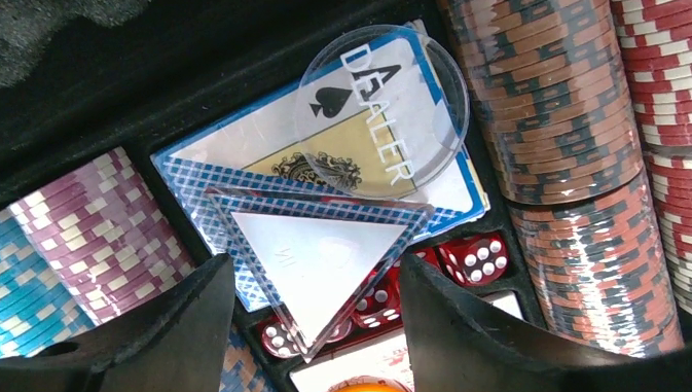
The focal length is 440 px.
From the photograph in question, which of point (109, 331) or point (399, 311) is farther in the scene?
point (399, 311)

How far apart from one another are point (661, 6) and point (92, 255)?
0.556ft

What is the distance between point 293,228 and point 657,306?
116 millimetres

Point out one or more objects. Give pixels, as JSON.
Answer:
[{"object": "clear triangular plate", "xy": [324, 235]}]

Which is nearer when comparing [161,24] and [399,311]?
[161,24]

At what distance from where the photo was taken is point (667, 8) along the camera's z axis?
0.382 feet

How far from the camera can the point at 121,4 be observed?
0.352 ft

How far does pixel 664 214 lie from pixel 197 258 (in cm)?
15.5

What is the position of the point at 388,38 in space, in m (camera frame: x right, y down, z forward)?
(0.011, -0.044, 0.126)

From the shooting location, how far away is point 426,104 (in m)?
0.13

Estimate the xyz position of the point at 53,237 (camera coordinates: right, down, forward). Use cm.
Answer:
(-8.6, 1.2, 12.5)

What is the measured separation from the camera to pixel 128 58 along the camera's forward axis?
0.381ft

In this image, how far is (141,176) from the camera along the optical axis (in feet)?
0.47

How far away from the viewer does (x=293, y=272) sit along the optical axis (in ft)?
0.49

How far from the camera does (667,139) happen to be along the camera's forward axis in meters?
0.13

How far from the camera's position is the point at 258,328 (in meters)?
0.16

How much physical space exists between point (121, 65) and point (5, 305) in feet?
0.29

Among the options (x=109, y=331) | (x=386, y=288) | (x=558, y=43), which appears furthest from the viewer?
(x=386, y=288)
